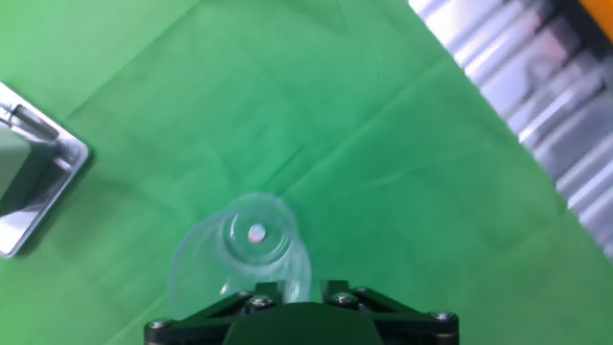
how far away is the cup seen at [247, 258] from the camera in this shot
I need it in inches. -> The cup seen at [247, 258] sits about 16.0 in away.
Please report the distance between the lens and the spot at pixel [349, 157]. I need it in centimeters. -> 39.9 cm, roughly.
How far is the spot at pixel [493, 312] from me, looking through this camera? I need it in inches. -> It's about 16.4 in away.
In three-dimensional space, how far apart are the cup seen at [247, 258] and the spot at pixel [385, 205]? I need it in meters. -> The distance is about 0.139 m.
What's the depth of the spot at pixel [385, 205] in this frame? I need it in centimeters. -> Maybe 40.4 cm.
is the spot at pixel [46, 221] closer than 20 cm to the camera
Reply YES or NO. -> NO
